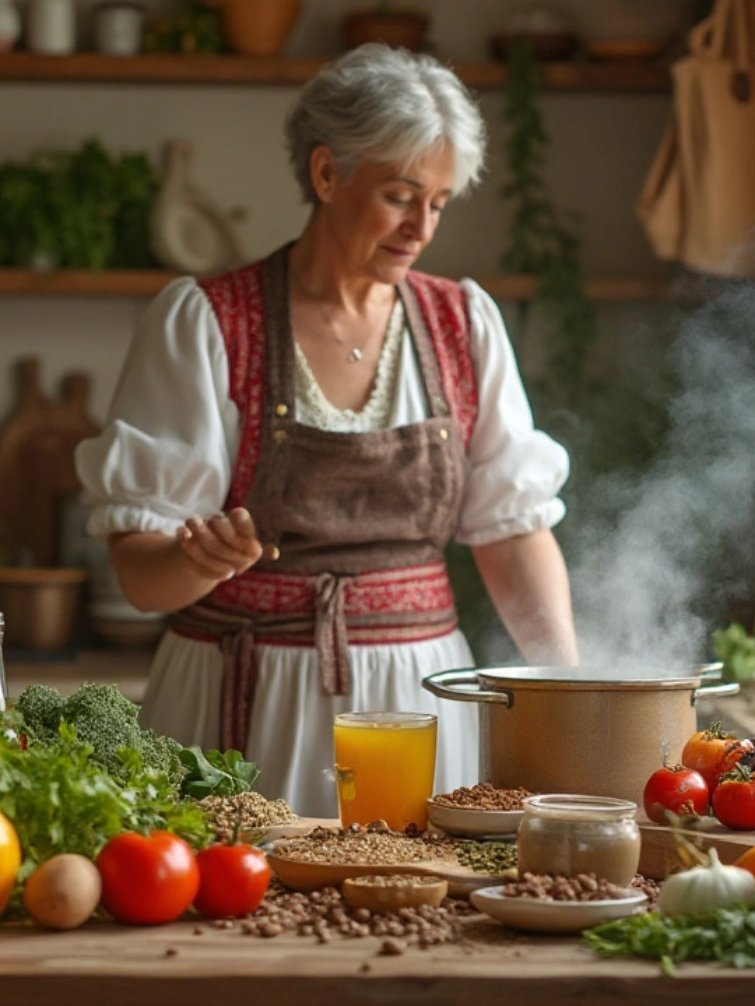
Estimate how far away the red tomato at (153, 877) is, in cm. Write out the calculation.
Endpoints: (100, 877), (199, 877)
Physical size ~ 8.1 cm
Size in pixels = 199 - 100 = 99 px
Focal length ~ 1690 px
Depth = focal length * physical size / size in pixels = 1690 * 8.1 / 99 = 138.3 cm
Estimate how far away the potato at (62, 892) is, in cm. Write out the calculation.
Endpoints: (24, 892), (101, 892)
Physical size ~ 6.2 cm
Size in pixels = 101 - 24 = 77 px
Depth = focal length * physical size / size in pixels = 1690 * 6.2 / 77 = 136.1 cm
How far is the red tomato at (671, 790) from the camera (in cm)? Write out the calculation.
Endpoints: (642, 795), (710, 795)
Physical size ~ 6.4 cm
Size in pixels = 710 - 642 = 68 px
Depth = focal length * physical size / size in pixels = 1690 * 6.4 / 68 = 159.1 cm
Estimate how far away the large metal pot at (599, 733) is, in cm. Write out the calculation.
Endpoints: (429, 691), (739, 685)
Physical size ~ 30.4 cm
Size in pixels = sqrt((739 - 429)**2 + (691 - 685)**2) = 310 px
Depth = focal length * physical size / size in pixels = 1690 * 30.4 / 310 = 165.7 cm
